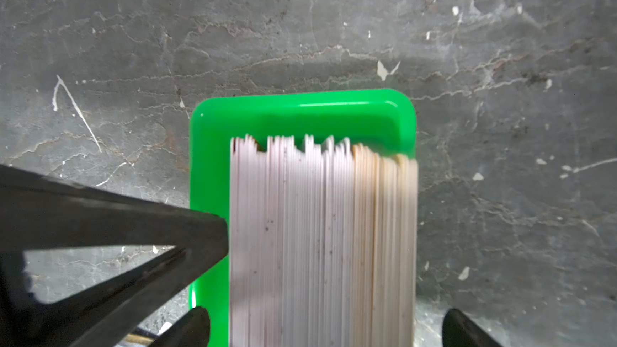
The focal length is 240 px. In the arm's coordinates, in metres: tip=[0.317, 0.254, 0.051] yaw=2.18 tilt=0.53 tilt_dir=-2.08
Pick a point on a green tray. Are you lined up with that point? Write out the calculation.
Green tray: pixel (371, 116)
Spot straight below the gripper: (324, 319)
Offset right in the picture ≈ 0.019 m
Offset up in the picture ≈ 0.074 m
Picture right, in the arm's axes = (cos(yaw), sin(yaw)) = (cos(2.18), sin(2.18)) = (-0.572, 0.820)
Picture up, in the arm's axes = (-sin(yaw), cos(yaw)) = (-0.820, -0.572)
Move = offset right × picture right + offset up × picture up = 0.019 × (-0.572, 0.820) + 0.074 × (-0.820, -0.572) = (-0.072, -0.027) m
Target = tip + move = (0.317, 0.254) + (-0.072, -0.027) = (0.245, 0.227) m
Length of the move = √((-0.072)² + (-0.027)²) = 0.077 m
Lined up (within 0.02 m)? 0.077 ≥ 0.02, so no
